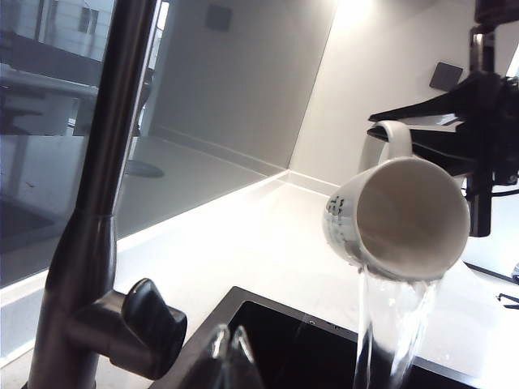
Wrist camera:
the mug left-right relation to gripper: Right.
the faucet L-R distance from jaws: 101 mm to the left.
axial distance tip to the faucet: 97 mm.
